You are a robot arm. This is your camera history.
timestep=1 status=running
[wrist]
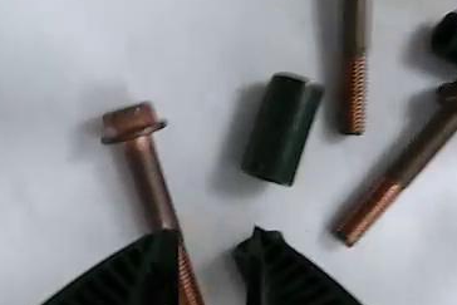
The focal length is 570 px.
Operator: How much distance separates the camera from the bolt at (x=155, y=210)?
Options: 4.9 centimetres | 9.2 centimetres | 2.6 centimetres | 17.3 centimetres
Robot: 17.3 centimetres
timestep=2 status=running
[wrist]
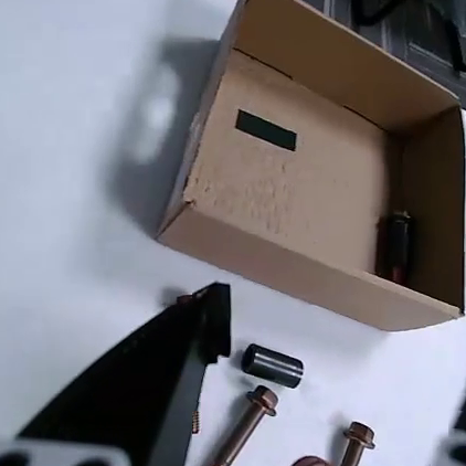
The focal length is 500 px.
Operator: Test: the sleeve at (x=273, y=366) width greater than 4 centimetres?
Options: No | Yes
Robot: No
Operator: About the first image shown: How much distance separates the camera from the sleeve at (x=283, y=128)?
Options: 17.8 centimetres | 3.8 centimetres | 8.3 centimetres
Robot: 17.8 centimetres
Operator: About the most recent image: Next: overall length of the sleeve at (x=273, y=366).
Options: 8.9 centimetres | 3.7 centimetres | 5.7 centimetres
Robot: 3.7 centimetres
